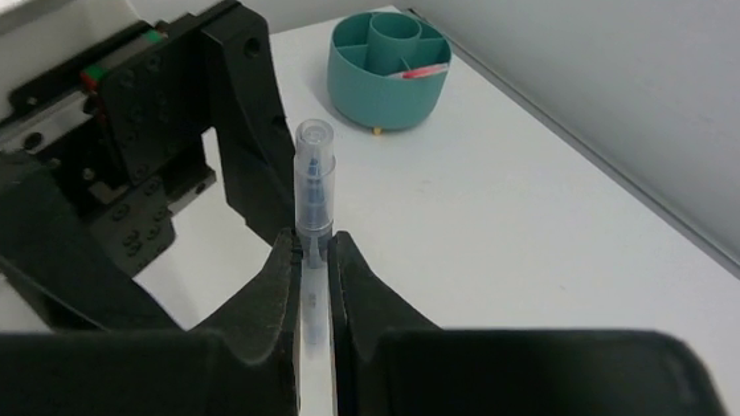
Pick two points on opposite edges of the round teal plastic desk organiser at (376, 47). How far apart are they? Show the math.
Actual size ≈ 14.3 cm
Edge pixels: (389, 13), (389, 129)
Apparent size = 129 − 13 = 116 px
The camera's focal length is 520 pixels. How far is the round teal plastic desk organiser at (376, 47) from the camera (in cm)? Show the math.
Distance from the camera = focal length × actual size / apparent size = 520 × 14.3 / 116 = 64.1 cm
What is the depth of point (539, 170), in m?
0.636
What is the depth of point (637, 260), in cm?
55.3
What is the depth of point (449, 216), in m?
0.571
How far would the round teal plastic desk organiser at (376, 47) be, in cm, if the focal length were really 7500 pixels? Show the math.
Distance from the camera = focal length × actual size / apparent size = 7500 × 14.3 / 116 = 924.6 cm
